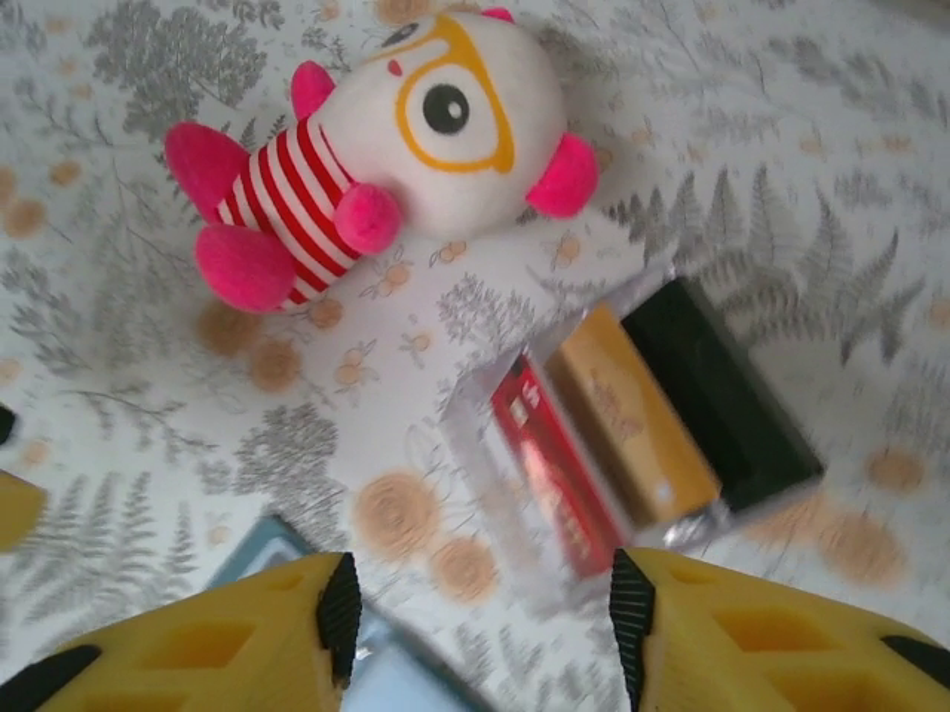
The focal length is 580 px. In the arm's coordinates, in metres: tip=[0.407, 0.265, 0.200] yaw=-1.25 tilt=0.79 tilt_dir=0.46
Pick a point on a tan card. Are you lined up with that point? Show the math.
Tan card: pixel (639, 423)
Where the gripper would land if lowered vertically: (540, 566)
Gap right in the image ~ 0.044 m
Gap up in the image ~ 0.053 m
Image right, in the arm's axes = (cos(yaw), sin(yaw)) = (cos(-1.25), sin(-1.25)) = (0.315, -0.949)
Image up, in the arm's axes = (-sin(yaw), cos(yaw)) = (0.949, 0.315)
Move = gap right * image right + gap up * image up = 0.044 * (0.315, -0.949) + 0.053 * (0.949, 0.315) = (0.064, -0.025) m
New position = tip + move = (0.407, 0.265) + (0.064, -0.025) = (0.471, 0.240) m
Length of the move = sqrt(0.064**2 + (-0.025)**2) = 0.069 m
Lined up (within 0.02 m)? 0.069 >= 0.02, so no
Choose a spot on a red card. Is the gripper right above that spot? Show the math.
Red card: pixel (557, 460)
Where the gripper would land if lowered vertically: (540, 566)
Gap right in the image ~ 0.011 m
Gap up in the image ~ 0.042 m
Image right, in the arm's axes = (cos(yaw), sin(yaw)) = (cos(-1.25), sin(-1.25)) = (0.315, -0.949)
Image up, in the arm's axes = (-sin(yaw), cos(yaw)) = (0.949, 0.315)
Move = gap right * image right + gap up * image up = 0.011 * (0.315, -0.949) + 0.042 * (0.949, 0.315) = (0.043, 0.003) m
New position = tip + move = (0.407, 0.265) + (0.043, 0.003) = (0.450, 0.268) m
Length of the move = sqrt(0.043**2 + 0.003**2) = 0.043 m
Lined up (within 0.02 m)? 0.043 >= 0.02, so no
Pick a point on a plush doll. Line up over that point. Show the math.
Plush doll: pixel (401, 134)
Where the gripper would land if lowered vertically: (540, 566)
Gap right in the image ~ -0.047 m
Gap up in the image ~ 0.178 m
Image right, in the arm's axes = (cos(yaw), sin(yaw)) = (cos(-1.25), sin(-1.25)) = (0.315, -0.949)
Image up, in the arm's axes = (-sin(yaw), cos(yaw)) = (0.949, 0.315)
Move = gap right * image right + gap up * image up = -0.047 * (0.315, -0.949) + 0.178 * (0.949, 0.315) = (0.154, 0.101) m
New position = tip + move = (0.407, 0.265) + (0.154, 0.101) = (0.561, 0.366) m
Length of the move = sqrt(0.154**2 + 0.101**2) = 0.184 m
Lined up before the move (within 0.02 m)? 0.184 >= 0.02, so no
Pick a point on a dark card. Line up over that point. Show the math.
Dark card: pixel (720, 393)
Where the gripper would land if lowered vertically: (540, 566)
Gap right in the image ~ 0.071 m
Gap up in the image ~ 0.058 m
Image right, in the arm's axes = (cos(yaw), sin(yaw)) = (cos(-1.25), sin(-1.25)) = (0.315, -0.949)
Image up, in the arm's axes = (-sin(yaw), cos(yaw)) = (0.949, 0.315)
Move = gap right * image right + gap up * image up = 0.071 * (0.315, -0.949) + 0.058 * (0.949, 0.315) = (0.077, -0.049) m
New position = tip + move = (0.407, 0.265) + (0.077, -0.049) = (0.484, 0.216) m
Length of the move = sqrt(0.077**2 + (-0.049)**2) = 0.091 m
Lined up before the move (within 0.02 m)? 0.091 >= 0.02, so no
